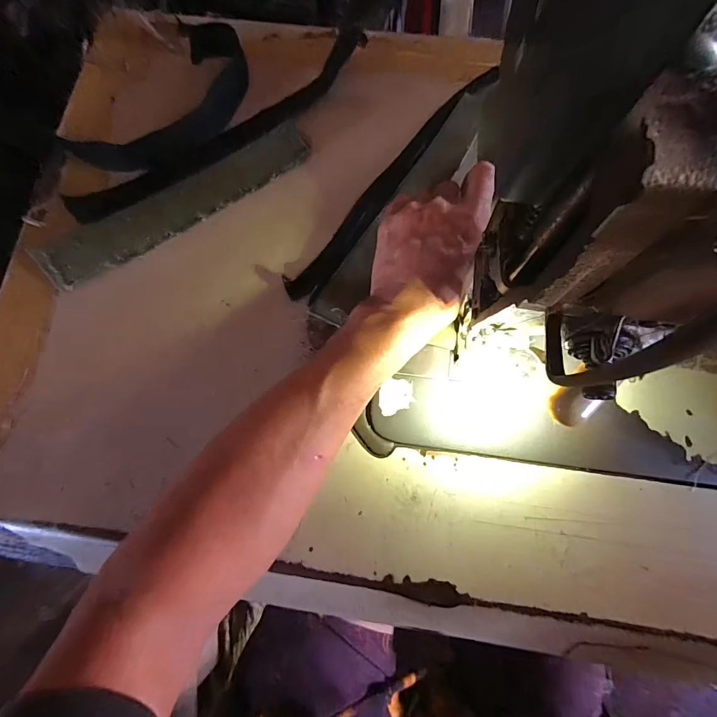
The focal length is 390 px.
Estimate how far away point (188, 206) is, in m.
0.320
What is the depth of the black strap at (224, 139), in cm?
33.9
